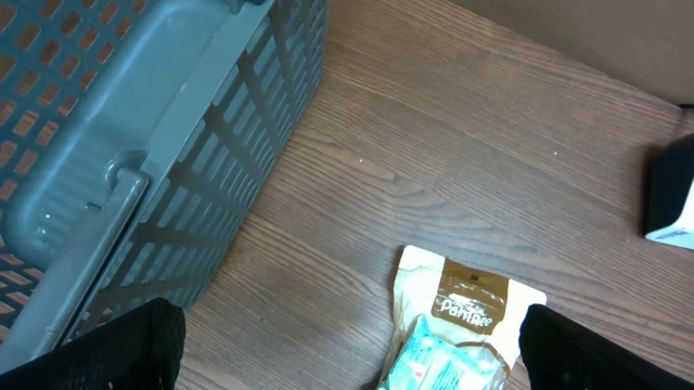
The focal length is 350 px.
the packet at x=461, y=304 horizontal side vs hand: Right.
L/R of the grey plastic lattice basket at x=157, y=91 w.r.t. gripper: Left.
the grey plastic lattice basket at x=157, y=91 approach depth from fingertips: 36.0 cm.
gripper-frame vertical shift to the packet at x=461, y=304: 17.9 cm down.
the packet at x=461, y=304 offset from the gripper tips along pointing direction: 19.6 cm.
